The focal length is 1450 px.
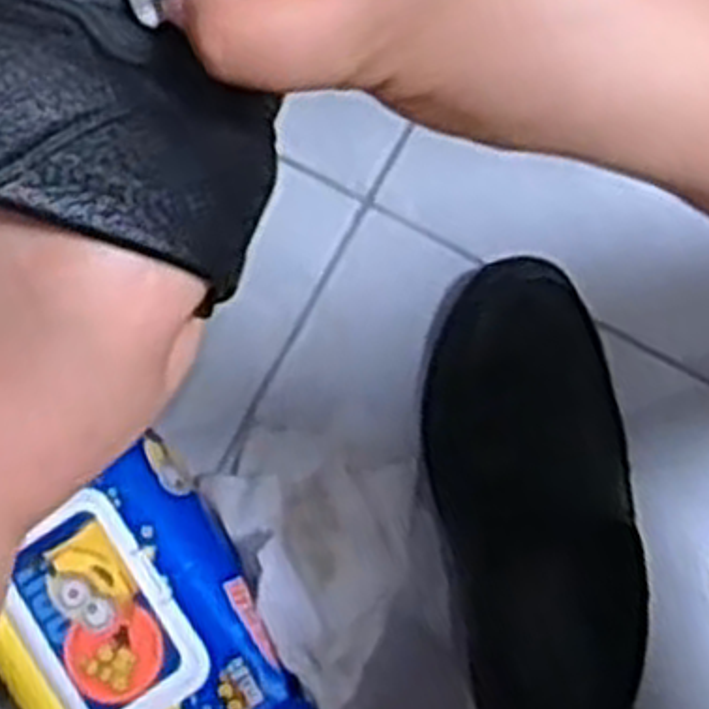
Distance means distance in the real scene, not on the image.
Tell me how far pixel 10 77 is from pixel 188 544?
47.5 centimetres

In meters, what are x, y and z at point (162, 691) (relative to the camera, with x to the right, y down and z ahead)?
(-0.094, 0.162, 0.717)

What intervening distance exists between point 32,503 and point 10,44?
0.104 m

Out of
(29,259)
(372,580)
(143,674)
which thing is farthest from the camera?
(372,580)

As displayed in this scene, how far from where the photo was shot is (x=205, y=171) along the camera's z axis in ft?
1.048

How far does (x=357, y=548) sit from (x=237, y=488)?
7.3 centimetres

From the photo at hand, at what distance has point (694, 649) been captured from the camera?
31.41 inches

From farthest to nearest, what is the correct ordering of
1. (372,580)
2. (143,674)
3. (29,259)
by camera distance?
1. (372,580)
2. (143,674)
3. (29,259)

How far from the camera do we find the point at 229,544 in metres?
0.766

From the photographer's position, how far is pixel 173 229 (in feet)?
1.015

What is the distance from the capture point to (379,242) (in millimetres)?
811

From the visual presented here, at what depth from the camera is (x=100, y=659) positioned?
71.6 centimetres

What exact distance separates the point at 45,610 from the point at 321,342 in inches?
8.35

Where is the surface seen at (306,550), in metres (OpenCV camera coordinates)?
(-0.026, 0.105, 0.796)

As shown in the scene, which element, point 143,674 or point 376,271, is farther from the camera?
point 376,271

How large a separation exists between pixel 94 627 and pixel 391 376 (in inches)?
8.64

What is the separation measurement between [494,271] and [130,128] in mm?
488

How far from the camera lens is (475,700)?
0.794 meters

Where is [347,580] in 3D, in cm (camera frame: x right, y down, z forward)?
(-0.4, 12.0, 79.3)

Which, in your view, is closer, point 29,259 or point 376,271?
point 29,259

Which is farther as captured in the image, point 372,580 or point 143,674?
point 372,580

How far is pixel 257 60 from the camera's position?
0.928 ft

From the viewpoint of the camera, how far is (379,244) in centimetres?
81.1
